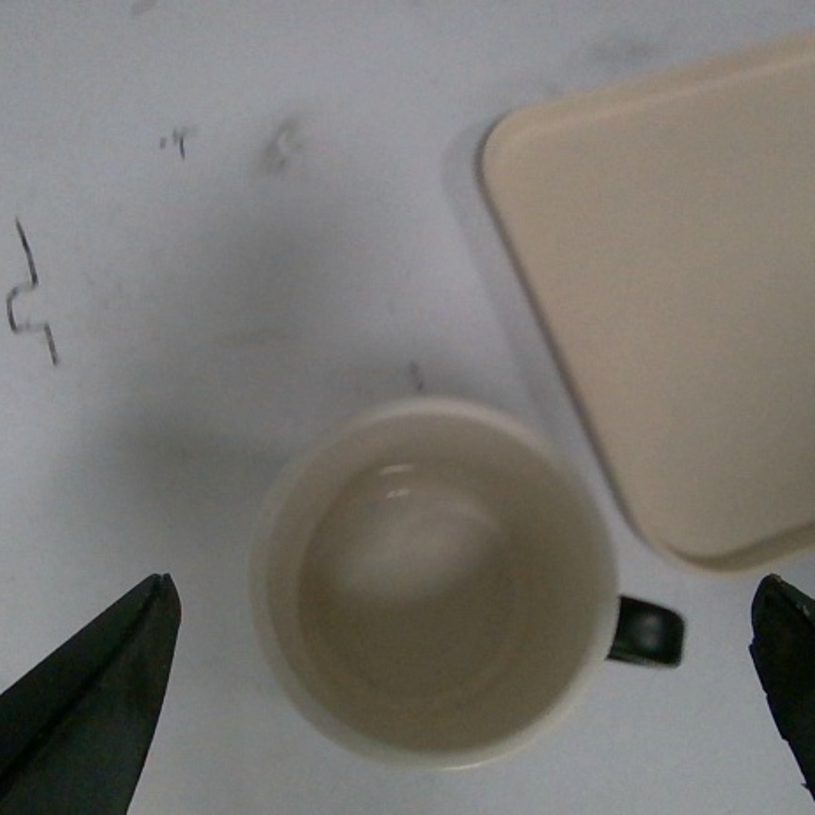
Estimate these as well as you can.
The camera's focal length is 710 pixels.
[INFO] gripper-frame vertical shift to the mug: down 11.5 centimetres
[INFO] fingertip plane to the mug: 11.4 centimetres
